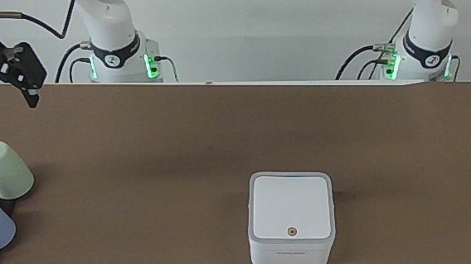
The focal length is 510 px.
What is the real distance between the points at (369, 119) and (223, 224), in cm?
43.0
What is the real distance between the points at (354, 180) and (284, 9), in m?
0.977
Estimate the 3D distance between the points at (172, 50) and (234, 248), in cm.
119.4
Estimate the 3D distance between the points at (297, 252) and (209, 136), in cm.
38.5
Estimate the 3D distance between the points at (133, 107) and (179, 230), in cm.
36.2
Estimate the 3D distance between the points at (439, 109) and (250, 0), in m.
0.887
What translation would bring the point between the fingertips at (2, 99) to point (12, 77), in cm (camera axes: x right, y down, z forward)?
4.4, -2.0, -5.6
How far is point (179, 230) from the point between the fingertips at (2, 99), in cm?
39.9
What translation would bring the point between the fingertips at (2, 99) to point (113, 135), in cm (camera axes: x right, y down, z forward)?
2.3, 1.2, 41.6
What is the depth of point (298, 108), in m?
1.201
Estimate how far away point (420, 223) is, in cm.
101.9
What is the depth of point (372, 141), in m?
1.143
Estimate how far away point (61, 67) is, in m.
1.425
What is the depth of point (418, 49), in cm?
130.6
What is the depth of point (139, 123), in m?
1.163
